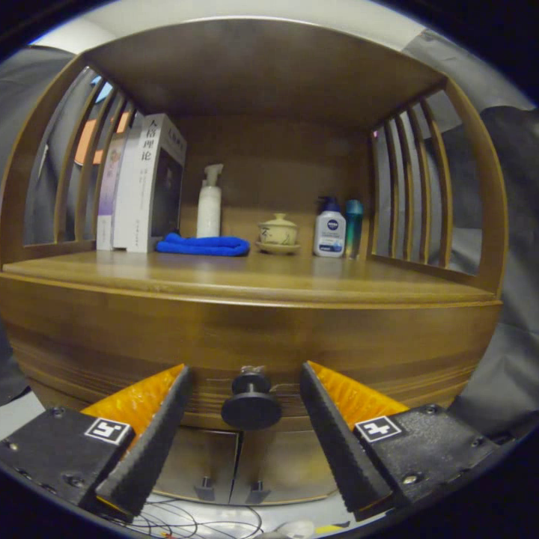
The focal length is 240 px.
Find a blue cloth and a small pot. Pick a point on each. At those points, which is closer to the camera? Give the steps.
Blue cloth: at (225, 245), depth ≈ 35.8 cm
Small pot: at (278, 230), depth ≈ 40.8 cm
Compare the depths: 35.8 < 40.8
Closer to the camera: blue cloth
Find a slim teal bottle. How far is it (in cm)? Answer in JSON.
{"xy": [355, 208], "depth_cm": 44.5}
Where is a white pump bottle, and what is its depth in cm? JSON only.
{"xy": [208, 204], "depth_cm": 43.4}
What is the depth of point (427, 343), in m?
0.148
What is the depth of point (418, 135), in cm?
25.2
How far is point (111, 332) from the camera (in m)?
0.148
